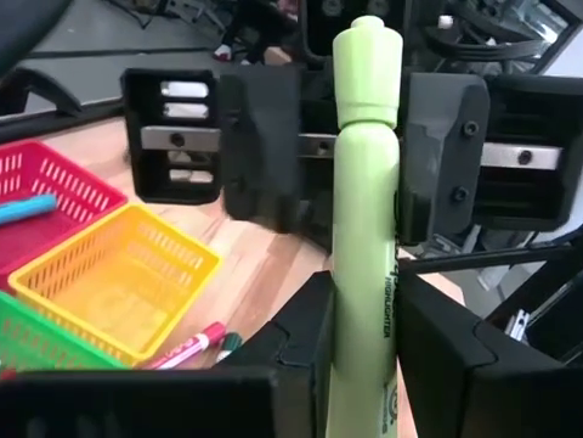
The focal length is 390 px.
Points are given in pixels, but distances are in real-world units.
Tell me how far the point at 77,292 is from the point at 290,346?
1.207ft

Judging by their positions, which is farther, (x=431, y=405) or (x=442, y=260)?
(x=442, y=260)

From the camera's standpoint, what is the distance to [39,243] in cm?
39.4

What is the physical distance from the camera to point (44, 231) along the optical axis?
409mm

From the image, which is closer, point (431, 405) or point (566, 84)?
point (431, 405)

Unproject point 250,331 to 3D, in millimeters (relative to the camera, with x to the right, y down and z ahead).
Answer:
(-44, 125, 442)

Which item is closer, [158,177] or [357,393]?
[357,393]

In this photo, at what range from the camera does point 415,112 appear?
5.15 inches

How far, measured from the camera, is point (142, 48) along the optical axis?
3.48 metres

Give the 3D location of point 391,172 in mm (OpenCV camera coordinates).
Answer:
(25, -11, 95)

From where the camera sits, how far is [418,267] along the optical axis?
0.65 m

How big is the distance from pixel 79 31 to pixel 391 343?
12.257 feet

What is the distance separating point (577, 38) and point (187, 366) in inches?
173.74

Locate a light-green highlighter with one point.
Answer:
(363, 245)

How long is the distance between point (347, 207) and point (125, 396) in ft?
0.22

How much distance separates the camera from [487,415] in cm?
5.1

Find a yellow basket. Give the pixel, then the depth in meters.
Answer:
(122, 260), 0.428 meters

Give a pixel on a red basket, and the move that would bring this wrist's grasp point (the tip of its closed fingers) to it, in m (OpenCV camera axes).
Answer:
(11, 183), offset (-0.297, -0.056, 0.308)

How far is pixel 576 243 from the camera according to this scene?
550 millimetres

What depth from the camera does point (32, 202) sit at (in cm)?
41.0
